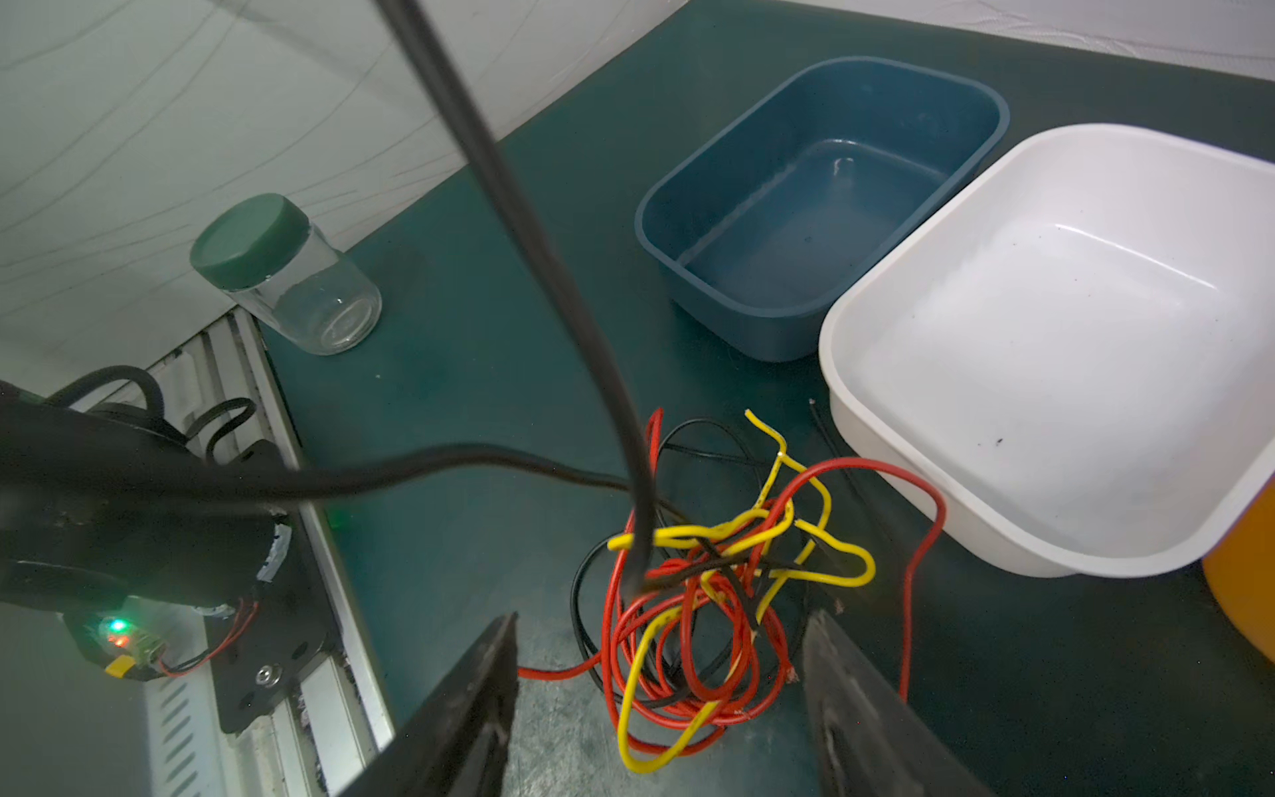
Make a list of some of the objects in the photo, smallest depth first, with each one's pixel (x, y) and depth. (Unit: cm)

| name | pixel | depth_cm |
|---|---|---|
| red wire | [621, 631] | 20.9 |
| white plastic bin | [1076, 349] | 26.6 |
| glass jar | [263, 252] | 33.5 |
| blue plastic bin | [758, 232] | 37.4 |

